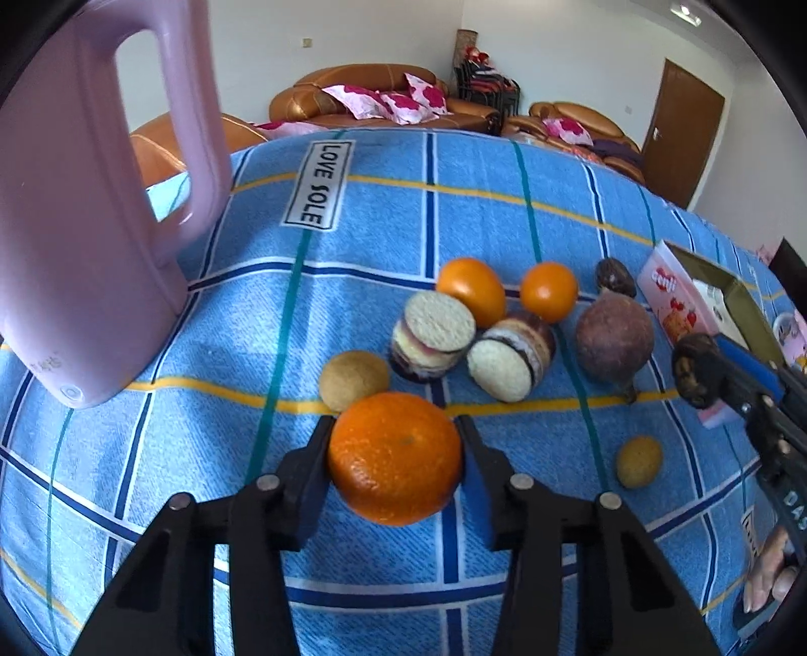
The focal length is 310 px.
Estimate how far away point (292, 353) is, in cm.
14.3
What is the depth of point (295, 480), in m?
0.076
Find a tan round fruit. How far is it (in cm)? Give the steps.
Pixel: (352, 379)
Opposite edges: (318, 393), (386, 361)
Size in the image = √((386 - 318)² + (393 - 361)²) = 75 px
Actual size ≈ 3.1 cm
Distance = focal length × actual size / size in the image = 310 × 3.1 / 75 = 12.8 cm
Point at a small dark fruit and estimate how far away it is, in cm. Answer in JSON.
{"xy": [615, 276], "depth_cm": 17.5}
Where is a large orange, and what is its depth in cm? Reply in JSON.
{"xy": [396, 456], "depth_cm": 8.5}
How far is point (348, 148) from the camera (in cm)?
20.4
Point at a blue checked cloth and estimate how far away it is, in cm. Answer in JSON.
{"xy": [151, 454], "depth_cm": 10.7}
